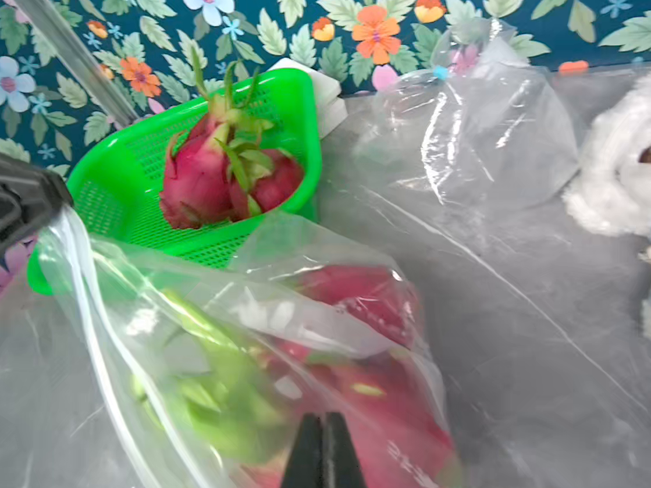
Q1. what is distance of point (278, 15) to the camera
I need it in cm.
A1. Looks like 57 cm.

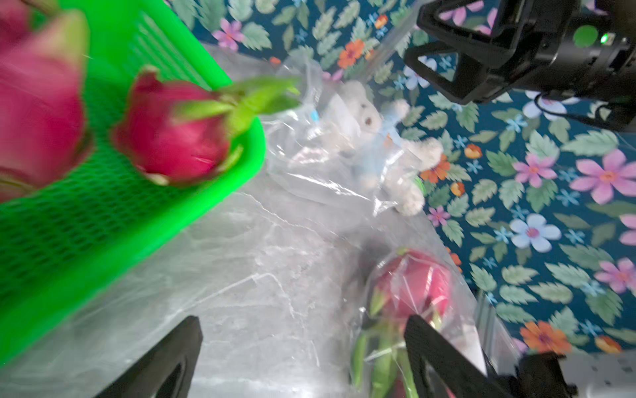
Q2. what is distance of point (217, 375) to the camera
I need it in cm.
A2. Looks like 21 cm.

